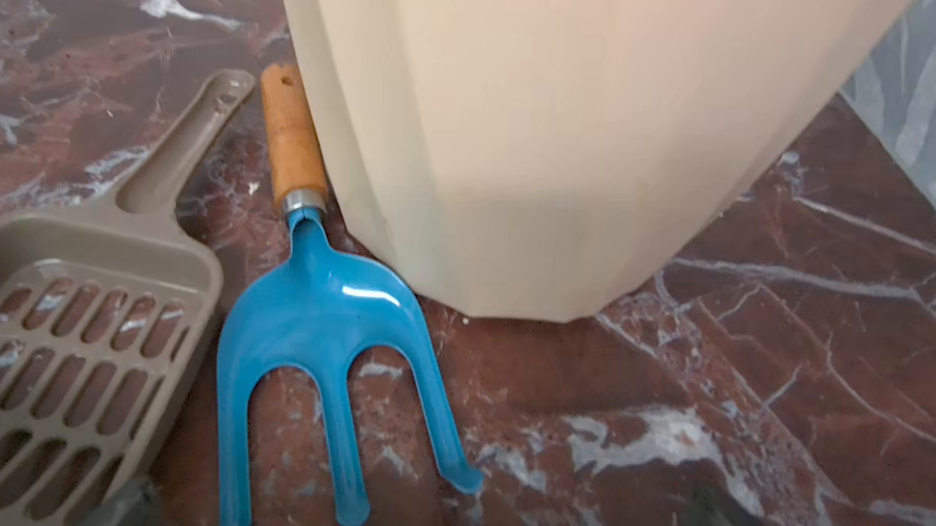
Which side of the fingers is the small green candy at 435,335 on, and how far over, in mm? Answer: I can't spot any small green candy.
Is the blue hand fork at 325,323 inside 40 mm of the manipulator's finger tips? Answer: No.
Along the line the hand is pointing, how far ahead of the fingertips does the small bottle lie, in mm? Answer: I can't see the small bottle here.
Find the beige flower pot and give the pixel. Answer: 615,18
